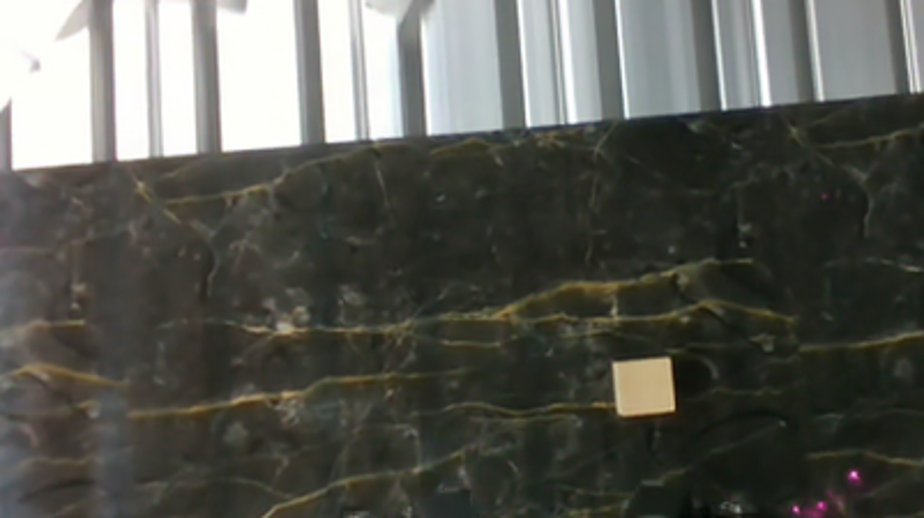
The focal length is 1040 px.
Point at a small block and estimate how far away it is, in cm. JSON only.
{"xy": [644, 376], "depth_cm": 38.8}
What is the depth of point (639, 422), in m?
0.400
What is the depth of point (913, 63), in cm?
42.4
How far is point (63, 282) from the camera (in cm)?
39.7
